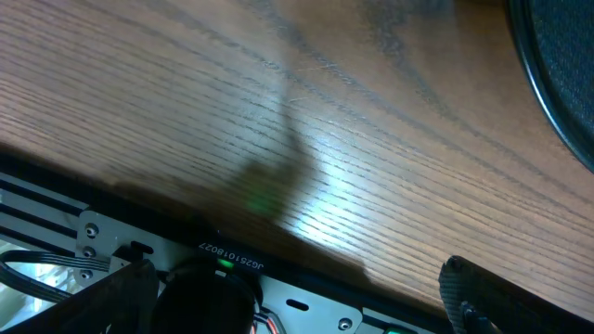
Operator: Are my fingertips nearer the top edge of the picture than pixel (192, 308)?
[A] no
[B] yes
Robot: B
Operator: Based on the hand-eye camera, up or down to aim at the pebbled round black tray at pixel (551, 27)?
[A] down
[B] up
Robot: B
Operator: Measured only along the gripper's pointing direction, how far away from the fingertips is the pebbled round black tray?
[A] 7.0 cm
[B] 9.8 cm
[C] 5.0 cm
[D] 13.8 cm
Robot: B
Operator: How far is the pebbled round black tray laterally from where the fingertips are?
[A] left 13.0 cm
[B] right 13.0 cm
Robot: B
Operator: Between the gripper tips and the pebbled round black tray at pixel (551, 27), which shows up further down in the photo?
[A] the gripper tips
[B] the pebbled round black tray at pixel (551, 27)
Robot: A
